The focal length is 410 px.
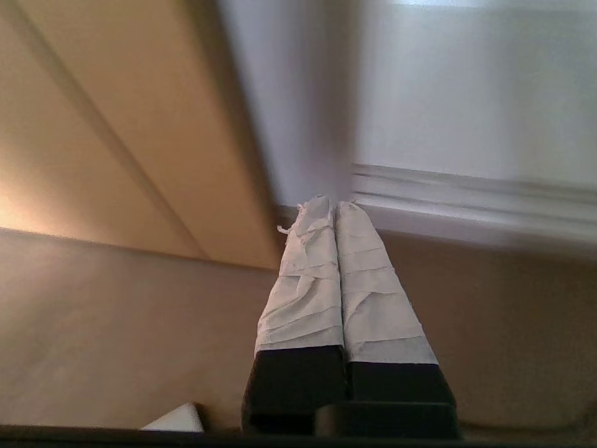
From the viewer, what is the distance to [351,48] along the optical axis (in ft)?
1.53

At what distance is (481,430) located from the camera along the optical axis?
2.000ft

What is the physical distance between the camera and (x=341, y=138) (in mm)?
575

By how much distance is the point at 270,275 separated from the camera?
29.59 inches
